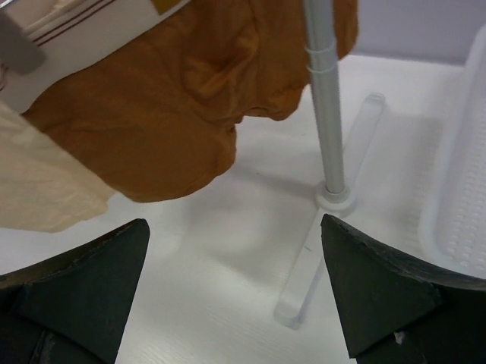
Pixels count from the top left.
In the left-right direction, the orange-brown cloth @ (147, 117) is displaced from the claw by 75 millimetres to the left.
The remaining forward travel before the fingers are even with the orange-brown cloth @ (147, 117) is 124 millimetres.
